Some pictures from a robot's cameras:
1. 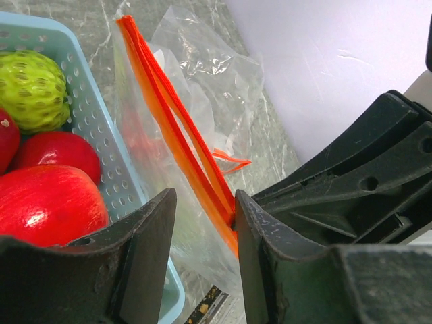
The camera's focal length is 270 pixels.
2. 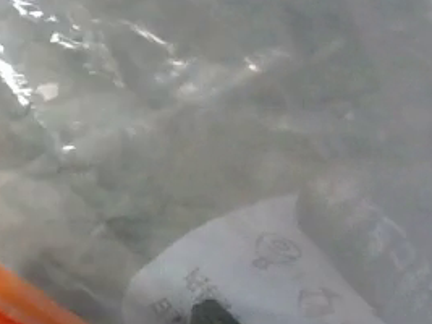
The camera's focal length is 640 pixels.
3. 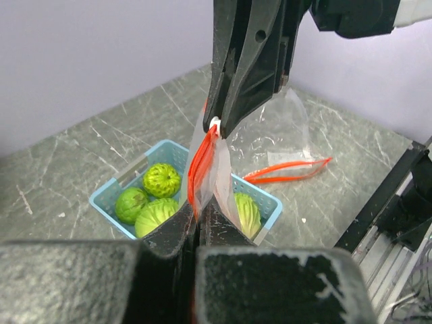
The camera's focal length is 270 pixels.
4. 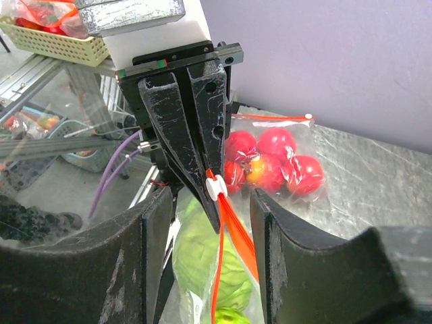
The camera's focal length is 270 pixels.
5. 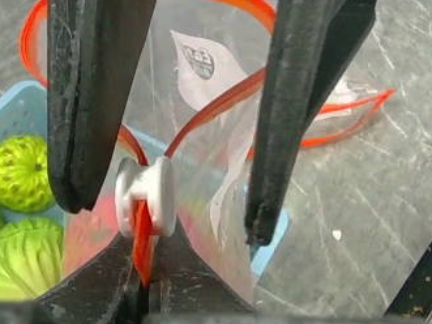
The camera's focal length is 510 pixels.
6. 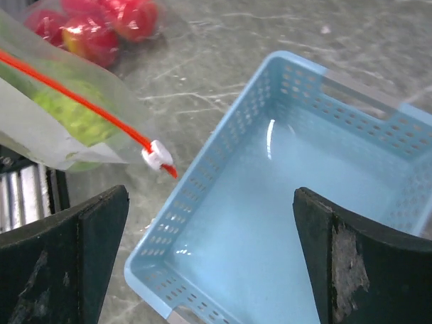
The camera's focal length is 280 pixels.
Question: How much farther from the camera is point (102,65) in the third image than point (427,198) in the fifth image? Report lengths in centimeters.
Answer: 18.6 centimetres.

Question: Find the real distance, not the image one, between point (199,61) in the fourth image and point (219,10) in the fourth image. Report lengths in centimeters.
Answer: 47.9 centimetres.

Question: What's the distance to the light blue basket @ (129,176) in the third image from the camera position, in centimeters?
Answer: 52.9 centimetres.

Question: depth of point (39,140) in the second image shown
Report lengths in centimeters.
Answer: 13.5 centimetres.

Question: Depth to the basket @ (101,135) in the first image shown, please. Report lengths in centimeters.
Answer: 25.6 centimetres.

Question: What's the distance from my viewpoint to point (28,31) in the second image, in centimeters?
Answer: 12.9 centimetres.

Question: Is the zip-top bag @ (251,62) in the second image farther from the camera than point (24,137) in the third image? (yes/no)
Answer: No.

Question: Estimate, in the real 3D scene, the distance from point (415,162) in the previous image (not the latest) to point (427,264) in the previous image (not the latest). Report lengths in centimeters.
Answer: 10.9 centimetres.

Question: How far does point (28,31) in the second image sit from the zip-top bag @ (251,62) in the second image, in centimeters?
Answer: 4.6 centimetres.

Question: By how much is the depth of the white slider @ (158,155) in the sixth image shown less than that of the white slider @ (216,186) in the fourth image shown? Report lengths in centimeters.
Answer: 3.3 centimetres.

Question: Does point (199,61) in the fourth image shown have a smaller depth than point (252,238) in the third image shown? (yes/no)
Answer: Yes.

